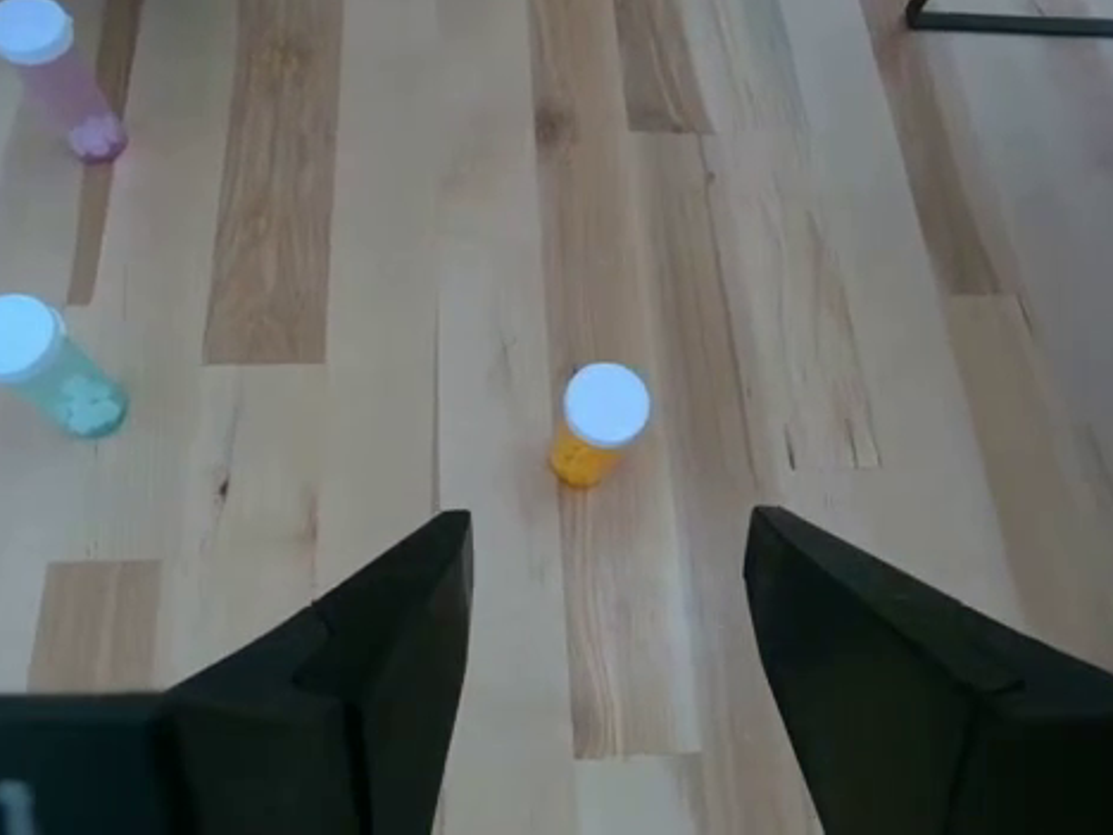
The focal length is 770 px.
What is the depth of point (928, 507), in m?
0.302
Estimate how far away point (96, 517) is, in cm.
26.9
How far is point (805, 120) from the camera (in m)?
0.366
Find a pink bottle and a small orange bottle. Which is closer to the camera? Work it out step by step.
Pink bottle: at (32, 34), depth ≈ 26.6 cm
Small orange bottle: at (607, 403), depth ≈ 23.8 cm
Comparison: 23.8 < 26.6
Closer: small orange bottle
